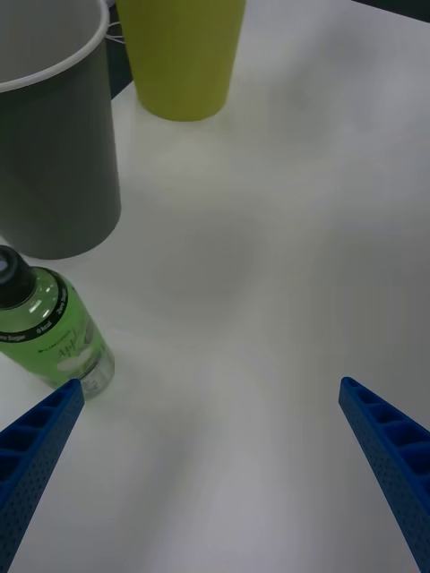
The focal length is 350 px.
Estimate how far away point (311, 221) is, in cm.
48.5
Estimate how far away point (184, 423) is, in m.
0.350
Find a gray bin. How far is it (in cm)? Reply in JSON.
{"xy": [58, 177], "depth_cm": 32.6}
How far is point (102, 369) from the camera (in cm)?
32.4
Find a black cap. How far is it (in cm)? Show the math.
Position in the image: (17, 281)
Opposite edges: (17, 253), (17, 304)
Size in the image = 304 - 253 = 51 px
Real size ≈ 3.0 cm
Distance from the camera = focal length · real size / size in the image = 350 · 3.0 / 51 = 20.6 cm
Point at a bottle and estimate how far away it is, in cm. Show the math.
Position in the image: (44, 323)
Opposite edges: (21, 365), (72, 286)
Size in the image = √((72 - 21)² + (365 - 286)²) = 94 px
Real size ≈ 6.4 cm
Distance from the camera = focal length · real size / size in the image = 350 · 6.4 / 94 = 23.8 cm
